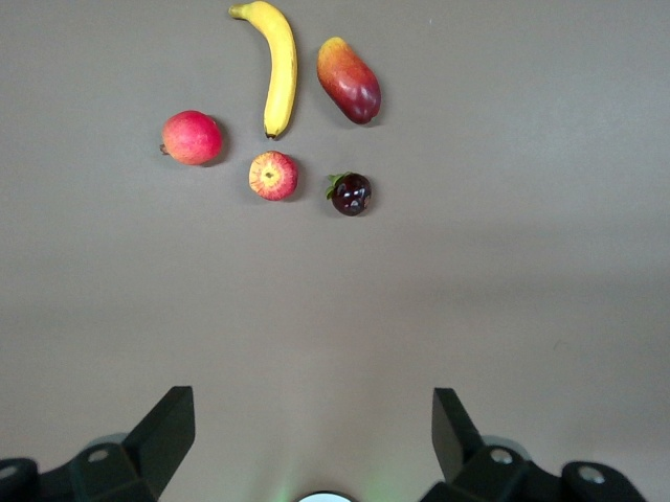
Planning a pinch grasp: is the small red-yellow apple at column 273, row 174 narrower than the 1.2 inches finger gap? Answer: no
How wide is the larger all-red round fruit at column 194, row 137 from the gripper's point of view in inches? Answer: 3.1
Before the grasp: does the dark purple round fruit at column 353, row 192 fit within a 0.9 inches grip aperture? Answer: no
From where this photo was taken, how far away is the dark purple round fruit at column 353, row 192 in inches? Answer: 22.3
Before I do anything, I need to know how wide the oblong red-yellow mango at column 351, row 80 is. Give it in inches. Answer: 2.5
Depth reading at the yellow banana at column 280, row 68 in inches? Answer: 21.9
